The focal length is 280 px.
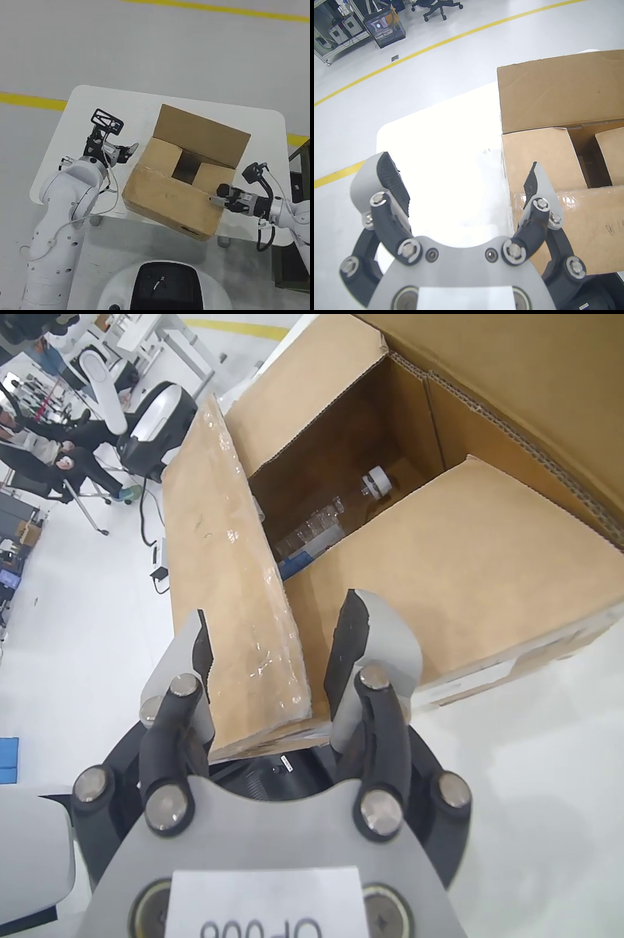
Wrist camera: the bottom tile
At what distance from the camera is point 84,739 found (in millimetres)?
1628

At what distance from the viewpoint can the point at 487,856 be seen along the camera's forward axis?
0.211m

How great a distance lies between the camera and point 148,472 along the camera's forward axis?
1899mm

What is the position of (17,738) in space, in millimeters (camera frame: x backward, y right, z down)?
(-2088, -2552, 990)

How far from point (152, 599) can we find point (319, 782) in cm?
152.2

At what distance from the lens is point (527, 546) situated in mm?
123

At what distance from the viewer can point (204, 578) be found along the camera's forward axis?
0.188 metres

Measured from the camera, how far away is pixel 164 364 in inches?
108.57

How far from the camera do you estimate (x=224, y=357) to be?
205.1 centimetres

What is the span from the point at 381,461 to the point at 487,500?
0.189 meters

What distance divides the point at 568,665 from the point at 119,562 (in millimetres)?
2549

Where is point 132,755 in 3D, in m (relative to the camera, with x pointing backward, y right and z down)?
(-0.067, -0.046, 0.034)

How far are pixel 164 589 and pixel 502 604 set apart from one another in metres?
1.827

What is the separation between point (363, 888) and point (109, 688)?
2.082m

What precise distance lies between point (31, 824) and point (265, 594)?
18.48 inches

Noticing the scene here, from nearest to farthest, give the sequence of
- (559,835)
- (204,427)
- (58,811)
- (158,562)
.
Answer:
1. (559,835)
2. (204,427)
3. (58,811)
4. (158,562)

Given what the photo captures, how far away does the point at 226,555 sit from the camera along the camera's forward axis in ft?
0.576

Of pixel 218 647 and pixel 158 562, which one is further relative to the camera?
pixel 158 562

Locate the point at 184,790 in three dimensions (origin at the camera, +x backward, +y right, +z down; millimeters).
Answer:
(-56, -27, 35)

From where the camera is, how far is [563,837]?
19.3cm

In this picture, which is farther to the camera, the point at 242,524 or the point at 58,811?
the point at 58,811

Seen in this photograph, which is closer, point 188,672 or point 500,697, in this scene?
point 188,672

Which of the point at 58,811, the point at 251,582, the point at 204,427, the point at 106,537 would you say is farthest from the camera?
the point at 106,537
